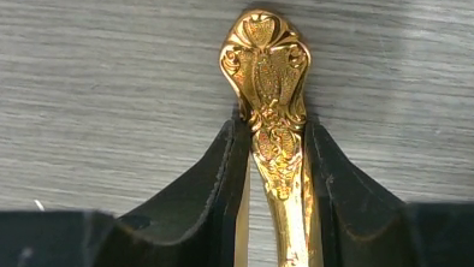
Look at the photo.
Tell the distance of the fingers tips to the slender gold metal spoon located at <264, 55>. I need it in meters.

Distance is 0.028 meters.

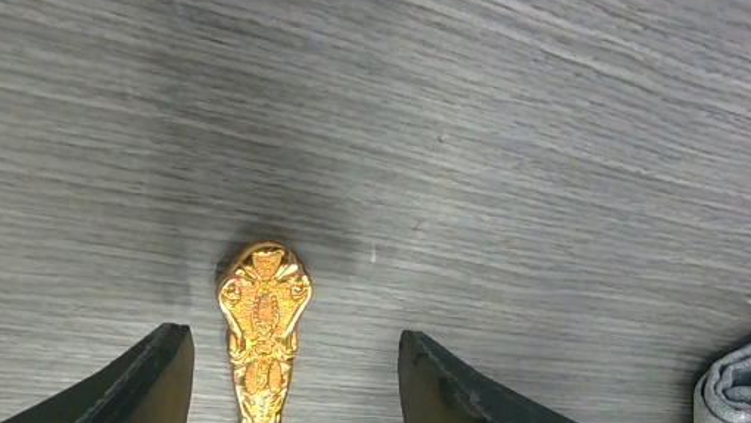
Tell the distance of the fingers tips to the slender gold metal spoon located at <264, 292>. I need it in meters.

Distance is 0.017 meters.

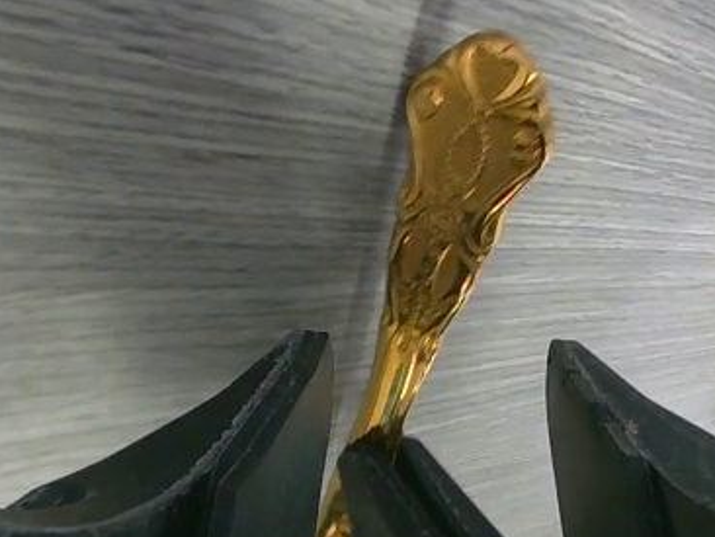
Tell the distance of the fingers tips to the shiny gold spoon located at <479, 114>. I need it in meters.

Distance is 0.046 meters.

